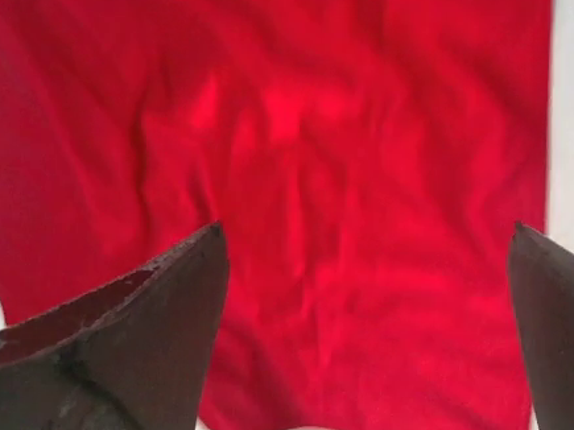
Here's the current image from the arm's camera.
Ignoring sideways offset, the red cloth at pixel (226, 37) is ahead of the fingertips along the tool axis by 16.0 cm.
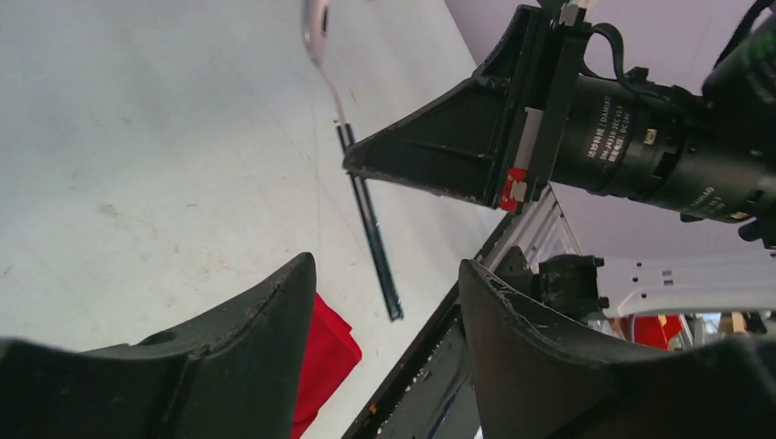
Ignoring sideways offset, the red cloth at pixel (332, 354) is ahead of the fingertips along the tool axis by 4.9 cm.
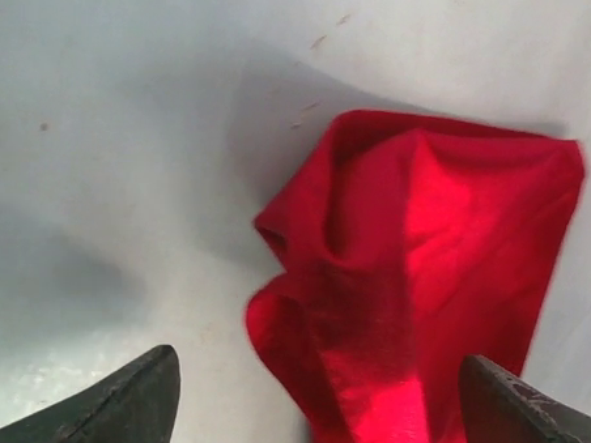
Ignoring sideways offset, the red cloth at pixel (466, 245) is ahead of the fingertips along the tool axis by 9.4 cm.
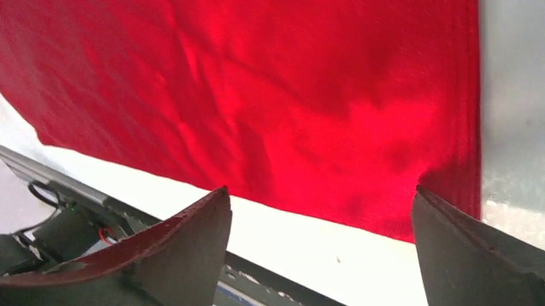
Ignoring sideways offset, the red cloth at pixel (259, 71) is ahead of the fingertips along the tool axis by 4.8 cm.
